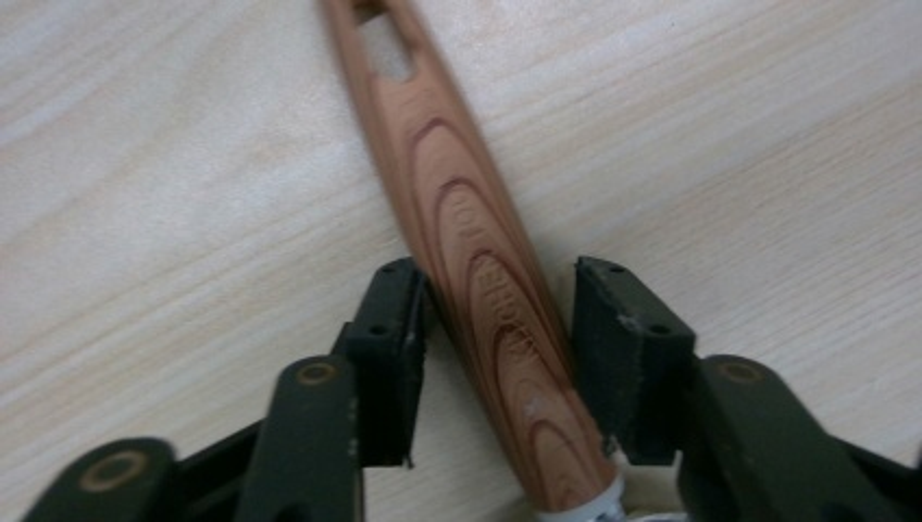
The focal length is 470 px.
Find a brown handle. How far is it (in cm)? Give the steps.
Location: (466, 235)
Edges: (420, 267), (518, 224)
Span in the image = sqrt((518 - 420)^2 + (267 - 224)^2) = 107 px
Physical span ≈ 2.3 cm
Distance from the camera = focal length * physical span / span in the image = 470 * 2.3 / 107 = 10.1 cm
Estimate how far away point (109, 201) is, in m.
0.104
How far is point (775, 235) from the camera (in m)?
0.107
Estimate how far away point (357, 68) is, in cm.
9.9
